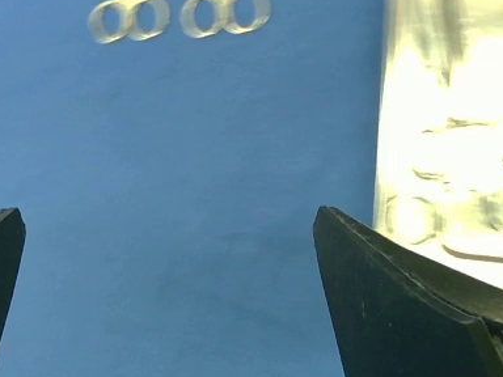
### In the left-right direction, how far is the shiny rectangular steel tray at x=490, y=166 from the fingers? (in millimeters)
right: 172 millimeters

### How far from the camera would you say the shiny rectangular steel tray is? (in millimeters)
277 millimeters

